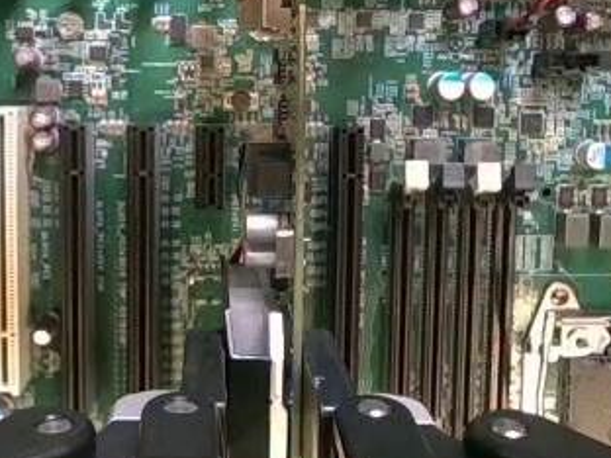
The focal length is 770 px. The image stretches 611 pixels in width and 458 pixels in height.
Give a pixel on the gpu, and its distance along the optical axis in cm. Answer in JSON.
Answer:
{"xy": [253, 302], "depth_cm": 15.3}

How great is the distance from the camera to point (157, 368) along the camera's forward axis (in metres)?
0.240

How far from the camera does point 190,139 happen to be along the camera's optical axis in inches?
9.18

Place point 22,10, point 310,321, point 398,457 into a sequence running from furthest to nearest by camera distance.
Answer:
1. point 310,321
2. point 22,10
3. point 398,457

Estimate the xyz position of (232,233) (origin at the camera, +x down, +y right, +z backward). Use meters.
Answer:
(0.001, -0.023, -0.239)

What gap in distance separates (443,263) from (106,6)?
0.129 metres

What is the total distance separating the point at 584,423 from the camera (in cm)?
26.0

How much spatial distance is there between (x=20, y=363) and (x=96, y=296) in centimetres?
3.0

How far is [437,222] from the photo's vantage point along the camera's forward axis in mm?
242

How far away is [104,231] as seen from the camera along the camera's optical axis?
0.234 m

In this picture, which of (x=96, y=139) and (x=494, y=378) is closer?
(x=96, y=139)

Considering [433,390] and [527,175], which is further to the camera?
[433,390]

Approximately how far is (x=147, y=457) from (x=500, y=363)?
173 millimetres

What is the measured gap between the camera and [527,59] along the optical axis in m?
0.241

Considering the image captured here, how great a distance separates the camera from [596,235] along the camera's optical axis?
0.249m

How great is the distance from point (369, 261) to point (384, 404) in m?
0.125

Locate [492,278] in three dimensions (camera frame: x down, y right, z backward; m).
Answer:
(0.015, 0.056, -0.247)

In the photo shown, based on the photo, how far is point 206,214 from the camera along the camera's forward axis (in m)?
0.237
